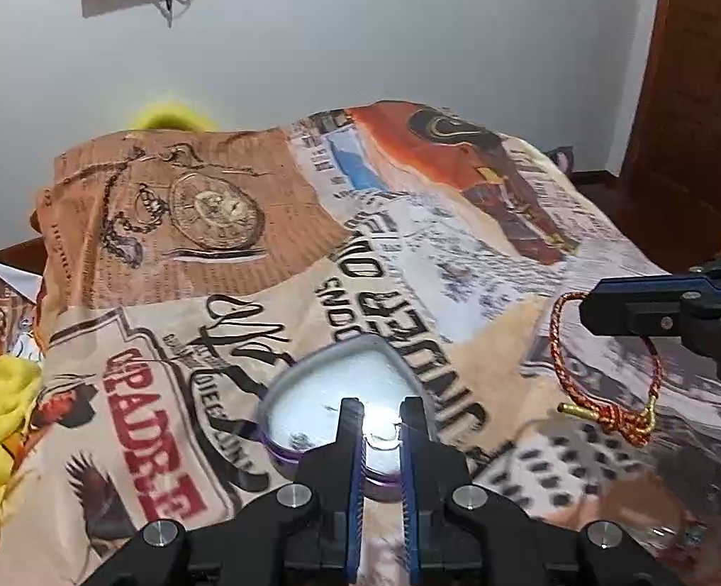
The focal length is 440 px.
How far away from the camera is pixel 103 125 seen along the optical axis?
1096 mm

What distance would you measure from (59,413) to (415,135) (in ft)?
2.13

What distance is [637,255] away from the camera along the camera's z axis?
15.97 inches

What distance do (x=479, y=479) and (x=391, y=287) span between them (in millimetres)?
196

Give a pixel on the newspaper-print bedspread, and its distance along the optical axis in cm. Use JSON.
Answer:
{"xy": [490, 270], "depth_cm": 37.0}

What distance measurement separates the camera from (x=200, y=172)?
0.56 meters

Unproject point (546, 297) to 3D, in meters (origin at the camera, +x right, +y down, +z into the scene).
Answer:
(0.144, 0.003, 0.315)

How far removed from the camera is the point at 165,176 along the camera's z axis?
500mm

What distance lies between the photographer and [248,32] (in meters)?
1.11

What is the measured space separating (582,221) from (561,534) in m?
0.57

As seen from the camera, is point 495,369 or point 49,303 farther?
point 49,303

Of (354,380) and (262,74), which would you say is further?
(262,74)

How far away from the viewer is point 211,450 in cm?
24.5

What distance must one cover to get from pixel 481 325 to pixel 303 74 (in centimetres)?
121.7

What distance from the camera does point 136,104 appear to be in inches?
43.53

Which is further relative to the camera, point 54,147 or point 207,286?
point 54,147

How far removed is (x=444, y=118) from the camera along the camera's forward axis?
711 mm

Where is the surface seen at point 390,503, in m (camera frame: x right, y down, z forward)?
(0.016, 0.119, 0.226)

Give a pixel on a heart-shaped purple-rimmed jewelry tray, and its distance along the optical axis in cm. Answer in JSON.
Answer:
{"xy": [312, 384], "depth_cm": 26.1}
